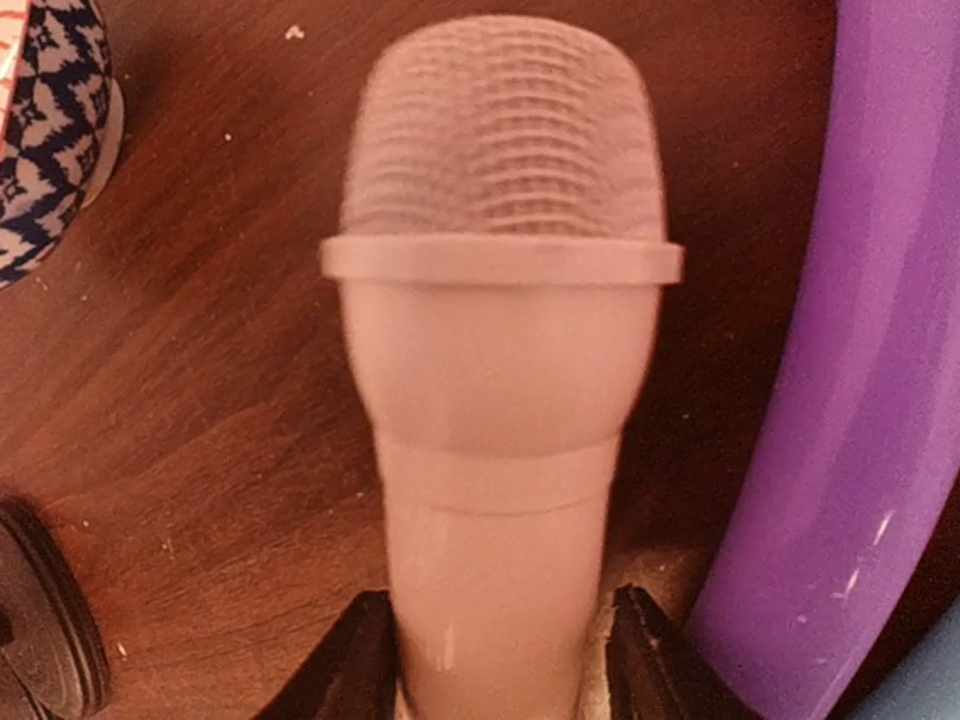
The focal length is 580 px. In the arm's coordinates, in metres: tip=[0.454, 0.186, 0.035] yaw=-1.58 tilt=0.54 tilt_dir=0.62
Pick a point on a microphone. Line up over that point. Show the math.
Microphone: at (502, 258)
Going straight down, the gripper lands at: (501, 617)
Gap right in the picture ≈ 0.010 m
Gap up in the picture ≈ 0.060 m
Picture right, in the arm's axes = (cos(yaw), sin(yaw)) = (cos(-1.58), sin(-1.58)) = (-0.009, -1.000)
Picture up, in the arm's axes = (-sin(yaw), cos(yaw)) = (1.000, -0.009)
Move = gap right · picture right + gap up · picture up = 0.010 · (-0.009, -1.000) + 0.060 · (1.000, -0.009) = (0.060, -0.011) m
Goal = tip + move = (0.454, 0.186) + (0.060, -0.011) = (0.514, 0.175) m
Distance to move = √(0.060² + (-0.011)²) = 0.061 m
Lined up before the move (within 0.02 m)? 0.061 ≥ 0.02, so no
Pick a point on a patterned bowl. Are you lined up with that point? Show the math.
Patterned bowl: at (31, 92)
Going straight down, the gripper lands at: (501, 617)
Gap right in the picture ≈ -0.095 m
Gap up in the picture ≈ 0.105 m
Picture right, in the arm's axes = (cos(yaw), sin(yaw)) = (cos(-1.58), sin(-1.58)) = (-0.009, -1.000)
Picture up, in the arm's axes = (-sin(yaw), cos(yaw)) = (1.000, -0.009)
Move = gap right · picture right + gap up · picture up = -0.095 · (-0.009, -1.000) + 0.105 · (1.000, -0.009) = (0.106, 0.094) m
Goal = tip + move = (0.454, 0.186) + (0.106, 0.094) = (0.560, 0.280) m
Distance to move = √(0.106² + 0.094²) = 0.142 m
Lined up (within 0.02 m)? 0.142 ≥ 0.02, so no
